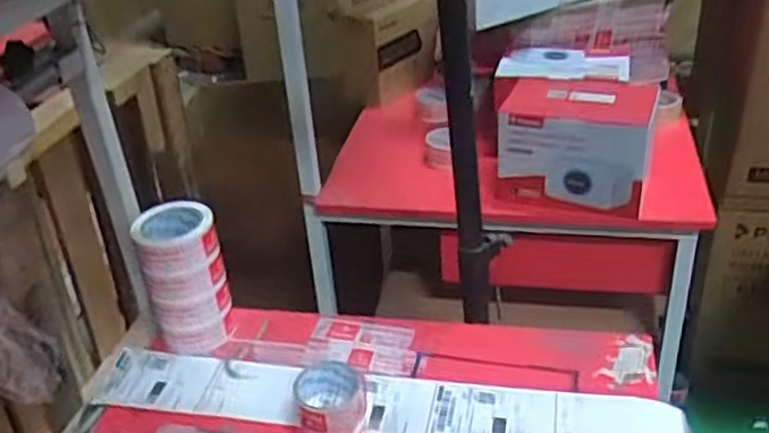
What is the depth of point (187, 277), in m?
1.021
